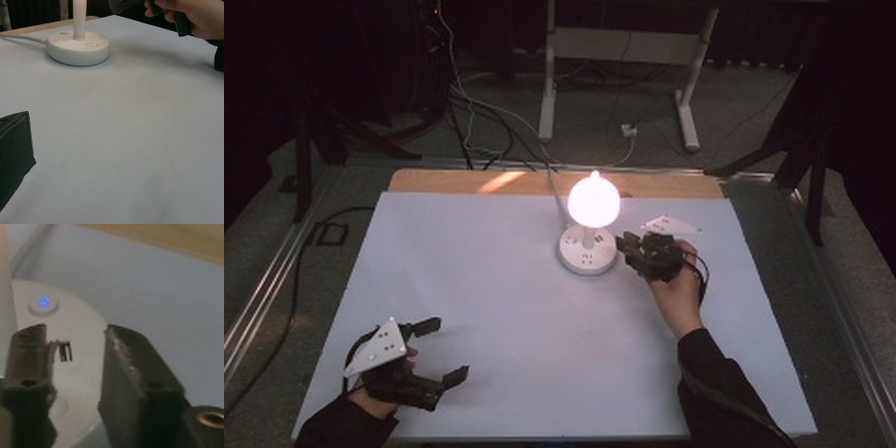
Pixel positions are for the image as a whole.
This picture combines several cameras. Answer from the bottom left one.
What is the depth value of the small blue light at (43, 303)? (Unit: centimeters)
20.5 centimeters.
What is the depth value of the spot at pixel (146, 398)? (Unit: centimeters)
7.6 centimeters.
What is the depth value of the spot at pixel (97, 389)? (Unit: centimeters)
17.4 centimeters.
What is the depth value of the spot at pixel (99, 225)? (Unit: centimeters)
36.3 centimeters.
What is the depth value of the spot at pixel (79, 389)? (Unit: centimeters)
17.3 centimeters.
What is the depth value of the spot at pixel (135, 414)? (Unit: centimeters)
7.8 centimeters.
